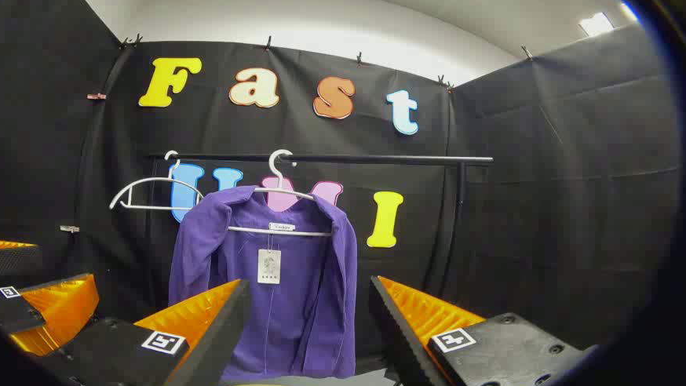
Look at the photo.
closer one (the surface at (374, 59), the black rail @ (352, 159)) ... The black rail @ (352, 159).
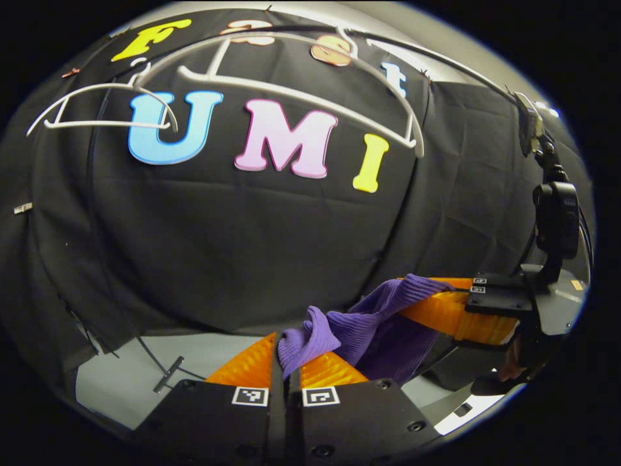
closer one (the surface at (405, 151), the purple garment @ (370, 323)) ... The purple garment @ (370, 323).
